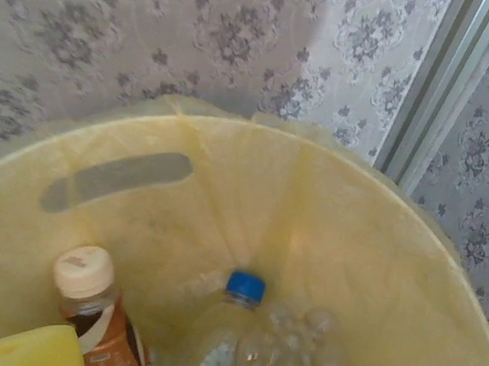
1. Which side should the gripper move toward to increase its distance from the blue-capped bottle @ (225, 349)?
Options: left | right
right
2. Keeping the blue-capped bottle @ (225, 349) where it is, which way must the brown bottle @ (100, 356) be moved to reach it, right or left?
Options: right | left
right
